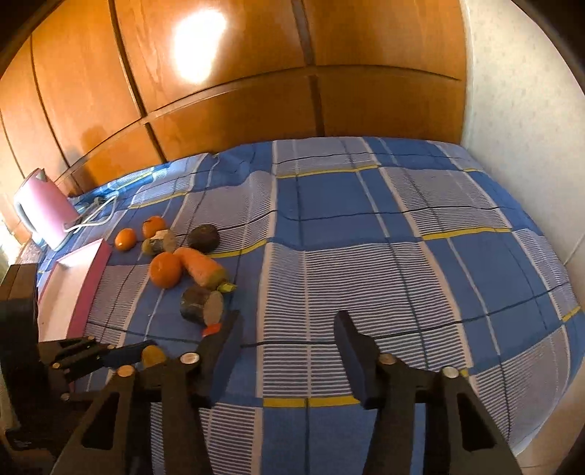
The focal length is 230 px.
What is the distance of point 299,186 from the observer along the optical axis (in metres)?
0.324

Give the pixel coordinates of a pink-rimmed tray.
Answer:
[79,289]

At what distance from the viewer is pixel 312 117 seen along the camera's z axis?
418mm

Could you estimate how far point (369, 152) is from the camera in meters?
0.354

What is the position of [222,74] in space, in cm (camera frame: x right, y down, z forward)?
(-13.4, -37.0, 33.5)

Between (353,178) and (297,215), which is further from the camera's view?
(353,178)

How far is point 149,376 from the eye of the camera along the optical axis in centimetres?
6.7

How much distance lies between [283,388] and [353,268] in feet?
0.424

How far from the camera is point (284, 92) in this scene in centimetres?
37.5

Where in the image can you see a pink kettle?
[46, 208]

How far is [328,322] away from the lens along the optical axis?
7.00 inches

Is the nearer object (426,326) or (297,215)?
(426,326)

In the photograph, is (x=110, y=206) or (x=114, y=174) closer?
(x=110, y=206)

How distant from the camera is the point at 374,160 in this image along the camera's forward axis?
0.337 meters

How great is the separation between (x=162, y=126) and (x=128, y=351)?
498 mm

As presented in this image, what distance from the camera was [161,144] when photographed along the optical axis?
44.7 centimetres

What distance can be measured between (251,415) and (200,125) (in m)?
0.531

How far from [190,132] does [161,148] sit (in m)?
0.100

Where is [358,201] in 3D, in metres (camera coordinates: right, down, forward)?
(0.094, -0.071, 0.281)

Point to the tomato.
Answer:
(211, 330)

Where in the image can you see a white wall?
[519, 110]
